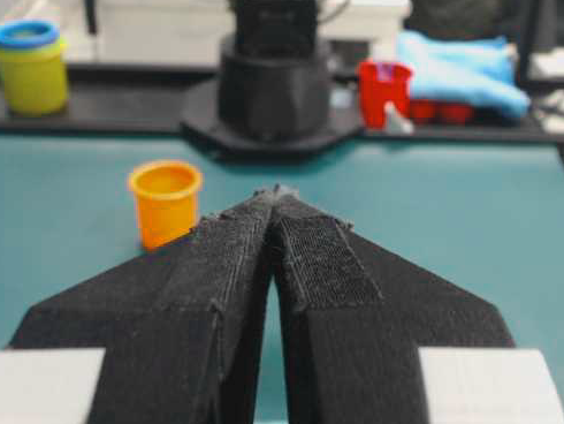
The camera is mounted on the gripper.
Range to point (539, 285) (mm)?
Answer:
617 millimeters
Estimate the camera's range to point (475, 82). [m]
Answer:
0.867 meters
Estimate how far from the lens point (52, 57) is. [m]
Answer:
0.831 meters
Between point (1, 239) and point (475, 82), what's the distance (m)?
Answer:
0.556 meters
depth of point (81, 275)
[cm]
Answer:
10.7 centimeters
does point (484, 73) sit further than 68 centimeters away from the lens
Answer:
yep
